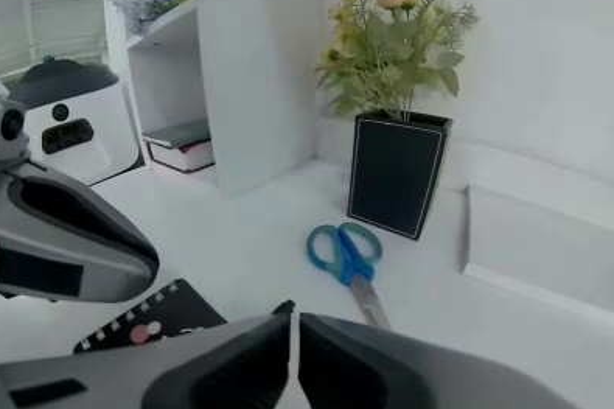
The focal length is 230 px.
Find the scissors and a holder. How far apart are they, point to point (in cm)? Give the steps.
Scissors: pixel (345, 254), depth ≈ 20.7 cm
Holder: pixel (400, 176), depth ≈ 21.6 cm
Gap across the image ≈ 9.1 cm
Depth gap = 21.6 - 20.7 = 0.9 cm
Total distance = √(gap across the image² + depth gap²) = √(9.1² + 0.9²) = 9.1 cm
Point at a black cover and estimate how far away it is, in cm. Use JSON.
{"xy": [139, 324], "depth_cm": 13.7}
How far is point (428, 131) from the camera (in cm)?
18.3
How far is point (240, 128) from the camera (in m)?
0.302
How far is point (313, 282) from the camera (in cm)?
19.1
